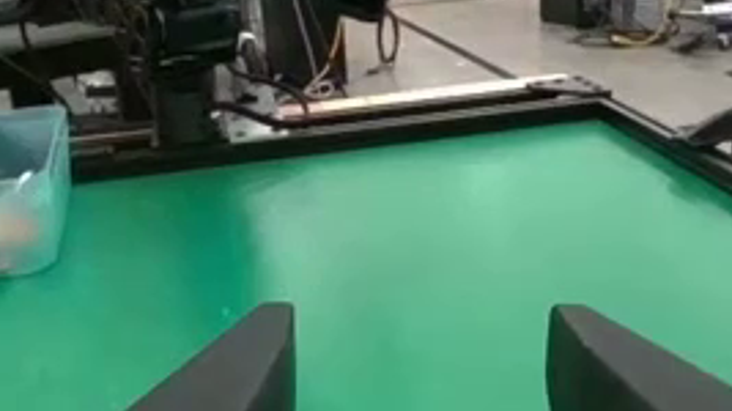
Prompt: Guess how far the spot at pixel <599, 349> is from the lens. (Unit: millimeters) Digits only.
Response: 92

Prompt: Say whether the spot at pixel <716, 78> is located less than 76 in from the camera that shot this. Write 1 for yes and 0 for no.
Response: 0

